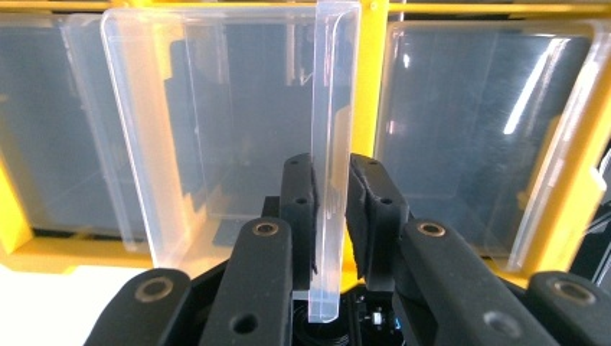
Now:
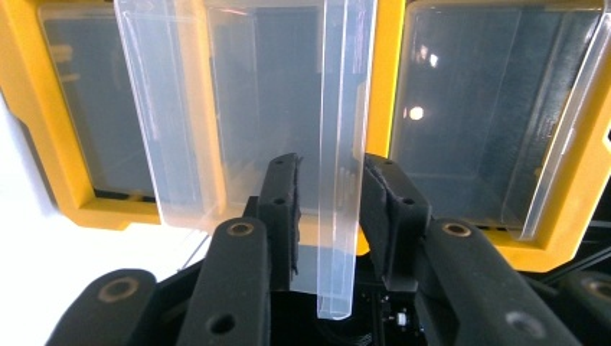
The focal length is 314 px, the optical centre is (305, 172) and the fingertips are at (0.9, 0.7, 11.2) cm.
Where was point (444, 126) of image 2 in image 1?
[427, 149]
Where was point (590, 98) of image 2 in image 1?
[579, 127]
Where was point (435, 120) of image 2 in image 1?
[418, 142]
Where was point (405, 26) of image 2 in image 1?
[386, 45]
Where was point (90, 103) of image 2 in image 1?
[22, 128]
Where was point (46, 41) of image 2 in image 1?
out of view
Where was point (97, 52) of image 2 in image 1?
[31, 68]
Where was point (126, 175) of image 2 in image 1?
[69, 209]
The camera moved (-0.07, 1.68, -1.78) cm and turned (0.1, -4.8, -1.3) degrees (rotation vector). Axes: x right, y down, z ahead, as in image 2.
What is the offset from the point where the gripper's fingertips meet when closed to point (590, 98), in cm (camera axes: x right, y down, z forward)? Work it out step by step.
In image 1: (579, 127)
Lens distortion: small
Without the rotation = (579, 127) rotated by (-0.1, 4.8, 1.3) degrees = (630, 131)
Parallax in x = 630 - 590 = 40 px
Pixels from centre = 630 - 305 = 325 px
Depth = (focal length * move right - pixels from centre * move ahead) / parallax = (314 * (-0.07) - 325 * (-1.78)) / 40 = (-21.98 - (-578.5)) / 40 = 556.52 / 40 = 13.9 cm
Right of the camera = (x - centre x) * depth / focal length = (590 - 305) * 13.9 / 314 = 12.6 cm
Down from the camera = (y - centre y) * depth / focal length = (98 - 172) * 13.9 / 314 = -3.3 cm
Offset = (right, down, depth) - fingertips = (12.6, -3.3, 13.9) - (0.9, 0.7, 11.2) = (11.7, -4.0, 2.7) cm
Between the fingers? no
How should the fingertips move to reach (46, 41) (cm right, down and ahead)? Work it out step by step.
In image 1: out of view, so can't triangulate
Estimated depth ~ 16.9 cm
Right of the camera ~ -14.0 cm
Down from the camera ~ -7.2 cm
Offset = (right, down, depth) - fingertips = (-14.0, -7.2, 16.9) - (0.9, 0.7, 11.2) = (-14.9, -7.9, 5.7) cm
Between the fingers? no
